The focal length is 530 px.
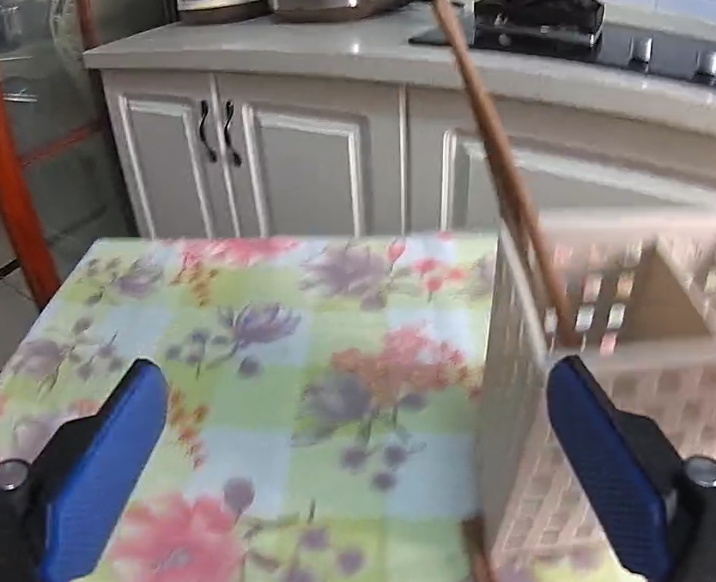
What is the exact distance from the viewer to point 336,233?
3.175 feet

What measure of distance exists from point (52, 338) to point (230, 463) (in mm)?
202

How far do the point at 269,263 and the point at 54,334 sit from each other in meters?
0.20

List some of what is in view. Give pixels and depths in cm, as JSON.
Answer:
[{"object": "floral-cloth worktop", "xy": [223, 348], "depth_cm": 37.2}, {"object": "white perforated utensil caddy", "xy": [661, 399], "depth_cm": 15.4}]

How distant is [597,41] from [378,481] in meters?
0.78

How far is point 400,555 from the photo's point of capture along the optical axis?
24.4cm

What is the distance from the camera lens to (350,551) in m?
0.25

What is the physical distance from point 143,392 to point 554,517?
181 mm

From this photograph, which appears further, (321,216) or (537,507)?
(321,216)

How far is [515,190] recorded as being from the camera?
19.0 cm

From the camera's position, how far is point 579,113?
0.62 meters

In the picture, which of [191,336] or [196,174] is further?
[196,174]

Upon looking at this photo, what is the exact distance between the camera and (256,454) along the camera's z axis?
298 millimetres

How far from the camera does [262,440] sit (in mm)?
306

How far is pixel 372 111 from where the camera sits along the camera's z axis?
0.78 metres

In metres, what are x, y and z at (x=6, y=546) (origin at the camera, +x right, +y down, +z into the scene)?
(-0.049, 0.038, 0.057)

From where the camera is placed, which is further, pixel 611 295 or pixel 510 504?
pixel 611 295

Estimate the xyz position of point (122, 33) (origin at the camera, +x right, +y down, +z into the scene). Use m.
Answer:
(-0.672, -0.706, 1.259)
